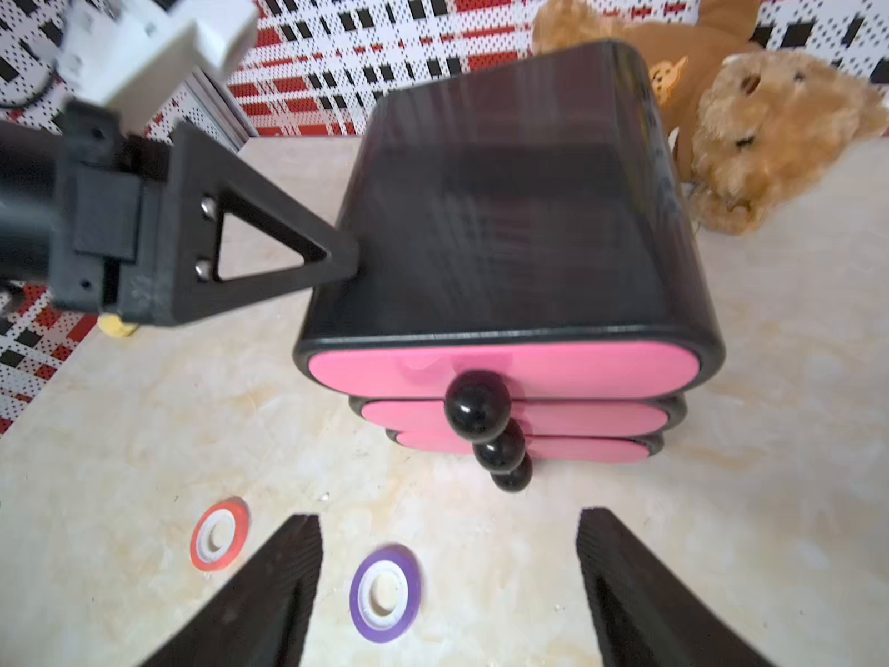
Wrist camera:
**Question:** how do i move the hand so it points straight at the drawer seen at (601, 368), left/right and up/down
Answer in a sentence.
**Answer:** The end effector points straight at the drawer seen at (601, 368) after shifting 6.3 cm to the right and 0.5 cm up.

**Question:** In a straight line, how far is the black knobs seen at (478, 405) from the fingertips? Answer in a sentence.
**Answer:** The gap between the jaw tips and the black knobs seen at (478, 405) is about 6.8 cm.

**Question:** Estimate depth: the drawer seen at (601, 368). Answer in a sentence.
**Answer:** The camera depth at the drawer seen at (601, 368) is 15.4 cm.

